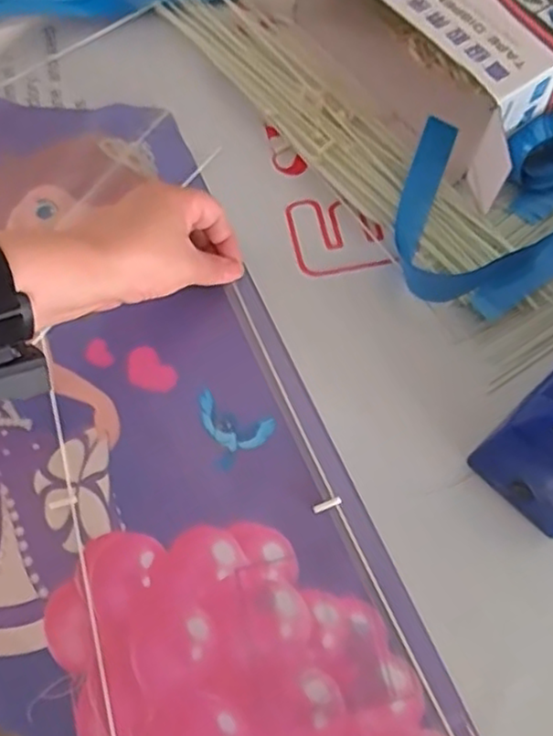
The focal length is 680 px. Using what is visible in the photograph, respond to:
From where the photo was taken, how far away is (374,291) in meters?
0.498

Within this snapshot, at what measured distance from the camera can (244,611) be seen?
393mm

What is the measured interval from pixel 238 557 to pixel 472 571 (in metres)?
0.146

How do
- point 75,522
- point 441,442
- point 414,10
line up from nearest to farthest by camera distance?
point 75,522 → point 441,442 → point 414,10

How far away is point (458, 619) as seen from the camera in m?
0.410

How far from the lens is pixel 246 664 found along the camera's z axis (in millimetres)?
382

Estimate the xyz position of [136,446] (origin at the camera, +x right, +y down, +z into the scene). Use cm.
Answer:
(-9.1, 5.1, 43.3)

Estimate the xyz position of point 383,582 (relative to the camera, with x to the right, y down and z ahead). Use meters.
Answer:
(0.065, 0.131, 0.412)

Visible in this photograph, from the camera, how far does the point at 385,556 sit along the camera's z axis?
419 millimetres

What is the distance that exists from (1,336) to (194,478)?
14.7 centimetres

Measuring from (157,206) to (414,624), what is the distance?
0.972 ft

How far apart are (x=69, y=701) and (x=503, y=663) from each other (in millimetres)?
252

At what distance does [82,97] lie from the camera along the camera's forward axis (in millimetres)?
562

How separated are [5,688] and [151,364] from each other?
21.6cm

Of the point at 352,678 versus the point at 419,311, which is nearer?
the point at 352,678

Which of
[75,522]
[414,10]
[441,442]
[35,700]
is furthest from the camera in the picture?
[414,10]

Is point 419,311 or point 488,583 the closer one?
point 488,583

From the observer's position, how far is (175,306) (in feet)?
1.561

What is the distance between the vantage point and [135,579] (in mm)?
398

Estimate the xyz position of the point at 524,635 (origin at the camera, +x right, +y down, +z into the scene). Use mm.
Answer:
(147, 159, 404)

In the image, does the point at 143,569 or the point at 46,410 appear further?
the point at 46,410

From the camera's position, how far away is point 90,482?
1.384ft

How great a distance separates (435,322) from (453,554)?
0.161 meters
